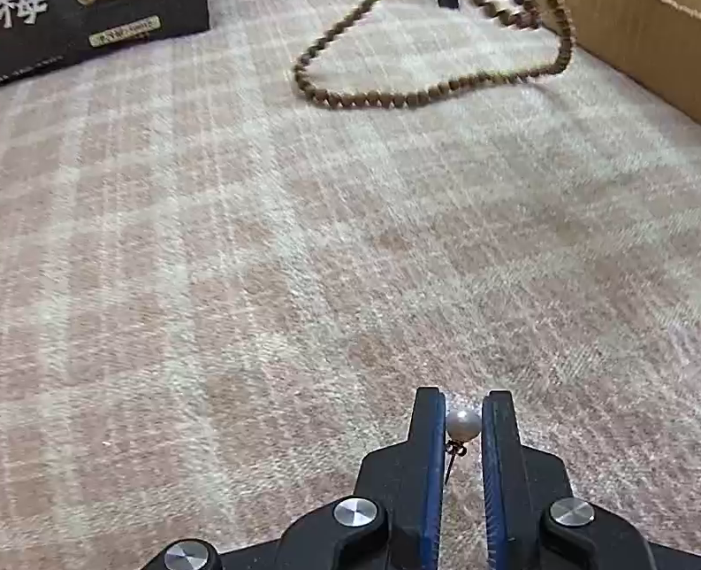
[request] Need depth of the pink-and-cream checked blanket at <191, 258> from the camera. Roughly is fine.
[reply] 20 cm
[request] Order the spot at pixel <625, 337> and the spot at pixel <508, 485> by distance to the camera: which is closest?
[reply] The spot at pixel <508, 485>
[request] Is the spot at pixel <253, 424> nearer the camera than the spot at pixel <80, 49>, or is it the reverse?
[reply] The spot at pixel <253, 424>
